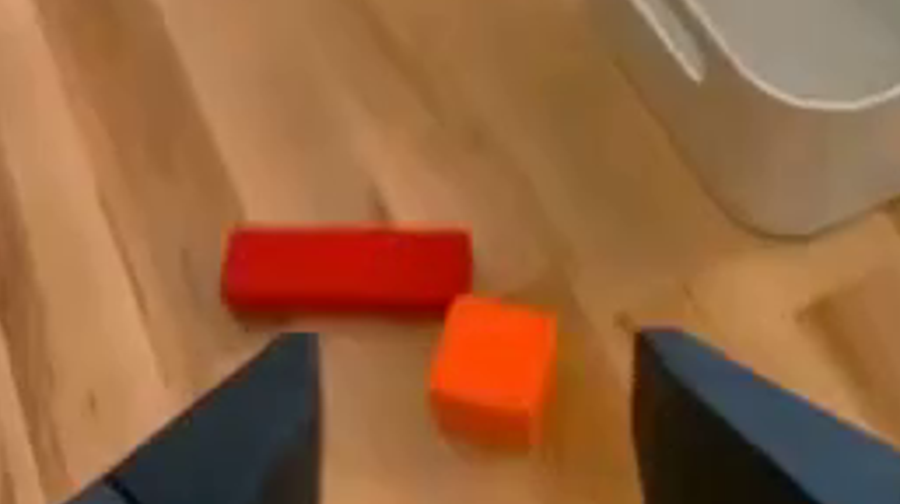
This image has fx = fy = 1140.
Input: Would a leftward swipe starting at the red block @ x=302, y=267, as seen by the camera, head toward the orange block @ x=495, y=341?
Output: no
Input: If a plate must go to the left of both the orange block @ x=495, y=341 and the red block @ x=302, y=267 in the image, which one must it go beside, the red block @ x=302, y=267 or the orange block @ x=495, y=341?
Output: the red block
